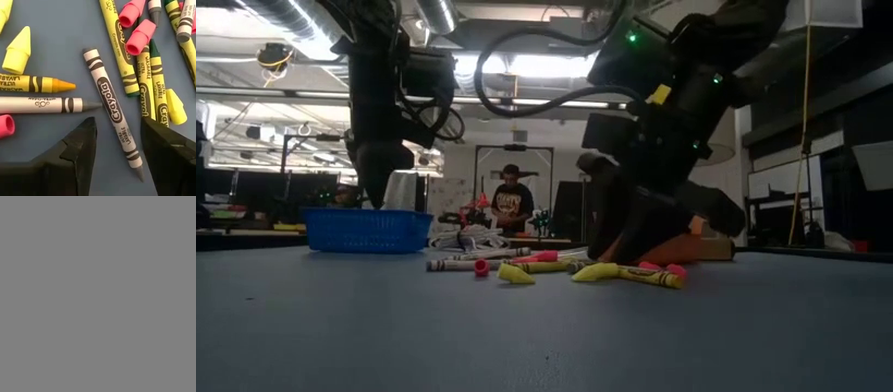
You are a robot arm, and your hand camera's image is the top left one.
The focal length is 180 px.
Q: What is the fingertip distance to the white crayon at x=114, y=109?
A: 1.2 cm
